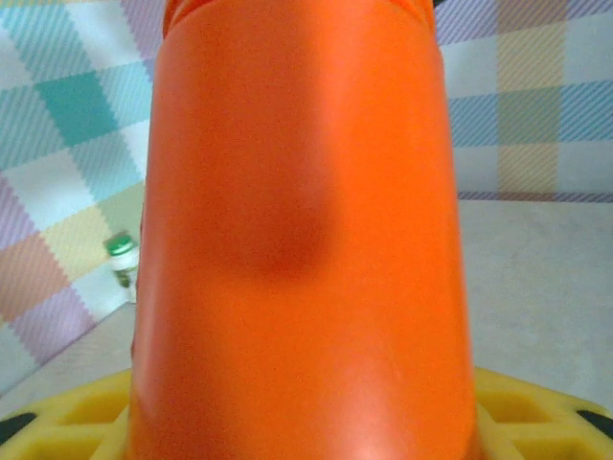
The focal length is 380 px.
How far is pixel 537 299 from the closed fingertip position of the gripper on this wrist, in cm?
41.6

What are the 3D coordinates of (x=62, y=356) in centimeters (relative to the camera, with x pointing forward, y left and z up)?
(52.5, 33.6, -17.7)

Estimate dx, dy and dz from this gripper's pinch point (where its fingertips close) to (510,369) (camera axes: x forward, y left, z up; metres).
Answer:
(0.253, -0.193, -0.093)

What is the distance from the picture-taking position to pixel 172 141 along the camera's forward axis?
0.057 metres

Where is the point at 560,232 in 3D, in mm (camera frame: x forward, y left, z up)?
(512, -357, -2)

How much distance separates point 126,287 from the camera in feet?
1.899

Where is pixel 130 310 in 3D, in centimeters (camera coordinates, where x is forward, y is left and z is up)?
(59.2, 27.0, -12.5)

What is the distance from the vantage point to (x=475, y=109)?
642mm

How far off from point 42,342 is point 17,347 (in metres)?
0.029

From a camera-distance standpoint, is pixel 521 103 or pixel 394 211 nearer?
pixel 394 211

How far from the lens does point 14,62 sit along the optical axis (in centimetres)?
48.1

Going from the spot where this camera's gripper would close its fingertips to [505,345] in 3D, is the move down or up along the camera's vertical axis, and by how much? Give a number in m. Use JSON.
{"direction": "down", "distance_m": 0.078}

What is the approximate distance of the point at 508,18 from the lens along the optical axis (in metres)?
0.558

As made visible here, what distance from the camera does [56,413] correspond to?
60 mm

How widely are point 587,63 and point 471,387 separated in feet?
2.188

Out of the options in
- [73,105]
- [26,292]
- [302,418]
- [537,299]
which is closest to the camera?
[302,418]

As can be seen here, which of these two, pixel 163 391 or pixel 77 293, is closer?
pixel 163 391

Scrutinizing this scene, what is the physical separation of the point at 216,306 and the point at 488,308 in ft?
1.443

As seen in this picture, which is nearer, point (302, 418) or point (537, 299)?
point (302, 418)

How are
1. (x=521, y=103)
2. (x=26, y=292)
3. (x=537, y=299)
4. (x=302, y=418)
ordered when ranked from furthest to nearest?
(x=521, y=103) → (x=26, y=292) → (x=537, y=299) → (x=302, y=418)

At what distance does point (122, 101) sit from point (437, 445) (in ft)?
2.196

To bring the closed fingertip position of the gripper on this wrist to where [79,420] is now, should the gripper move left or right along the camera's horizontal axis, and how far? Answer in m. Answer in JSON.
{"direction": "left", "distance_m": 0.038}

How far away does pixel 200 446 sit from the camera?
0.047m

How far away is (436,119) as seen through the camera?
0.198 feet

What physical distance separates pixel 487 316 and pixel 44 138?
23.89 inches

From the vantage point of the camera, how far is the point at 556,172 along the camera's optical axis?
0.620m

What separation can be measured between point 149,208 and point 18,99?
0.573 meters
